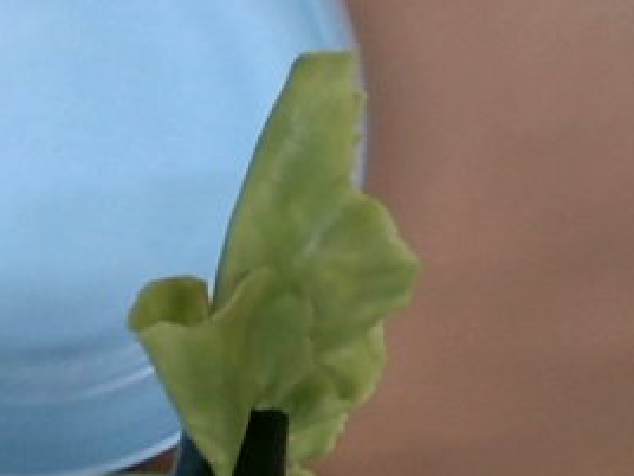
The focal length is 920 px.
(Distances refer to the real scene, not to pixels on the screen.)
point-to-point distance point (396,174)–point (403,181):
0.3 centimetres
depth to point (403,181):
27.4 centimetres
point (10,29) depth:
25.9 centimetres
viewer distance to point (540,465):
28.6 centimetres
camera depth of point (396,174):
27.3 centimetres
